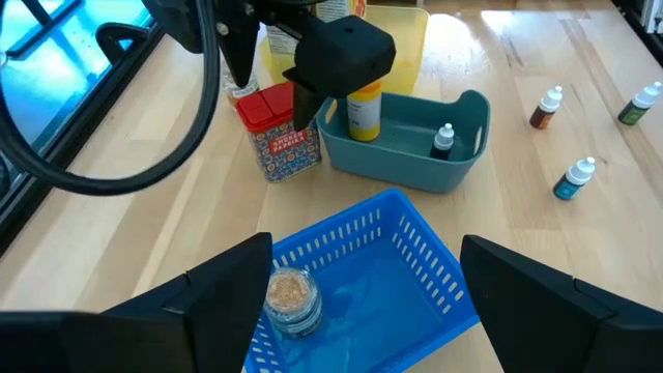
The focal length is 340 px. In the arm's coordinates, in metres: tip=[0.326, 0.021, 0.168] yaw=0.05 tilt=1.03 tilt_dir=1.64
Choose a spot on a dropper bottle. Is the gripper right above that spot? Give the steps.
Dropper bottle: at (549, 105)
Where the gripper would land: (359, 363)
Offset right in the picture ≈ 0.212 m
Offset up in the picture ≈ 0.236 m
Picture right, in the arm's axes = (cos(yaw), sin(yaw)) = (cos(0.05), sin(0.05)) = (0.999, 0.050)
Picture up, in the arm's axes = (-sin(yaw), cos(yaw)) = (-0.050, 0.999)
Move = offset right × picture right + offset up × picture up = 0.212 × (0.999, 0.050) + 0.236 × (-0.050, 0.999) = (0.200, 0.246) m
Goal = tip + move = (0.326, 0.021) + (0.200, 0.246) = (0.526, 0.267) m
Distance to move = √(0.200² + 0.246²) = 0.317 m
Lined up (within 0.02 m)? 0.317 ≥ 0.02, so no
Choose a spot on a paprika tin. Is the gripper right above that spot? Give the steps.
Paprika tin: at (286, 148)
Where the gripper would land: (359, 363)
Offset right in the picture ≈ -0.062 m
Offset up in the picture ≈ 0.179 m
Picture right, in the arm's axes = (cos(yaw), sin(yaw)) = (cos(0.05), sin(0.05)) = (0.999, 0.050)
Picture up, in the arm's axes = (-sin(yaw), cos(yaw)) = (-0.050, 0.999)
Move = offset right × picture right + offset up × picture up = -0.062 × (0.999, 0.050) + 0.179 × (-0.050, 0.999) = (-0.071, 0.176) m
Goal = tip + move = (0.326, 0.021) + (-0.071, 0.176) = (0.255, 0.197) m
Distance to move = √((-0.071)² + 0.176²) = 0.190 m
Lined up (within 0.02 m)? 0.190 ≥ 0.02, so no
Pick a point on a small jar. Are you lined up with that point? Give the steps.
Small jar: at (293, 300)
Where the gripper would land: (359, 363)
Offset right in the picture ≈ -0.043 m
Offset up in the picture ≈ 0.027 m
Picture right, in the arm's axes = (cos(yaw), sin(yaw)) = (cos(0.05), sin(0.05)) = (0.999, 0.050)
Picture up, in the arm's axes = (-sin(yaw), cos(yaw)) = (-0.050, 0.999)
Move = offset right × picture right + offset up × picture up = -0.043 × (0.999, 0.050) + 0.027 × (-0.050, 0.999) = (-0.044, 0.025) m
Goal = tip + move = (0.326, 0.021) + (-0.044, 0.025) = (0.282, 0.046) m
Distance to move = √((-0.044)² + 0.025²) = 0.051 m
Lined up (within 0.02 m)? 0.051 ≥ 0.02, so no
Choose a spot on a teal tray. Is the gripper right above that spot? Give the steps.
Teal tray: at (390, 160)
Where the gripper would land: (359, 363)
Offset right in the picture ≈ 0.035 m
Offset up in the picture ≈ 0.157 m
Picture right, in the arm's axes = (cos(yaw), sin(yaw)) = (cos(0.05), sin(0.05)) = (0.999, 0.050)
Picture up, in the arm's axes = (-sin(yaw), cos(yaw)) = (-0.050, 0.999)
Move = offset right × picture right + offset up × picture up = 0.035 × (0.999, 0.050) + 0.157 × (-0.050, 0.999) = (0.027, 0.159) m
Goal = tip + move = (0.326, 0.021) + (0.027, 0.159) = (0.353, 0.180) m
Distance to move = √(0.027² + 0.159²) = 0.161 m
Lined up (within 0.02 m)? 0.161 ≥ 0.02, so no
